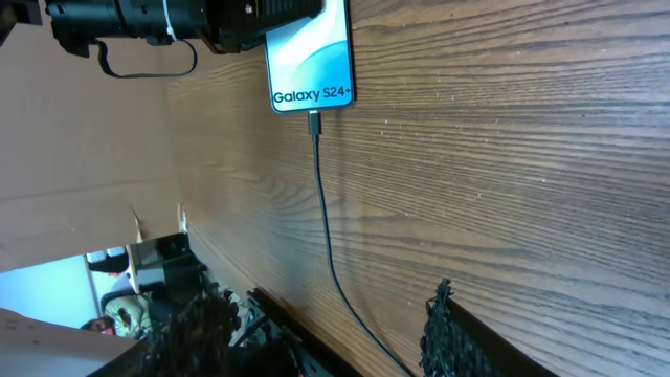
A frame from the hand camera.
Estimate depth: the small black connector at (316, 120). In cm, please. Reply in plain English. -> The range from the camera to the small black connector at (316, 120) is 33.6 centimetres.
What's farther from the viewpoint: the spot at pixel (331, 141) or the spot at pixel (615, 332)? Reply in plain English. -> Of the spot at pixel (331, 141) and the spot at pixel (615, 332), the one farther from the camera is the spot at pixel (331, 141).
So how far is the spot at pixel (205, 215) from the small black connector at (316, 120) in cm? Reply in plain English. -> Straight-line distance, the spot at pixel (205, 215) to the small black connector at (316, 120): 50.2 centimetres.
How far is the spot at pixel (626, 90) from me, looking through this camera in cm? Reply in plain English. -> From where the picture was taken, the spot at pixel (626, 90) is about 16.4 centimetres away.
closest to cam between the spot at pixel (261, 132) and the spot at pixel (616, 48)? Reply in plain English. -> Measured from the camera, the closer of the spot at pixel (261, 132) and the spot at pixel (616, 48) is the spot at pixel (616, 48).
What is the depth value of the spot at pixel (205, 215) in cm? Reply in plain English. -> From the viewpoint of this photo, the spot at pixel (205, 215) is 74.5 centimetres away.
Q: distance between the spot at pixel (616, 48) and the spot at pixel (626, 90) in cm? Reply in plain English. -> From the spot at pixel (616, 48) to the spot at pixel (626, 90) it is 2.1 centimetres.
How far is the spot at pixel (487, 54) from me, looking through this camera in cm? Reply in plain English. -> The distance from the camera to the spot at pixel (487, 54) comes out to 21.2 centimetres.
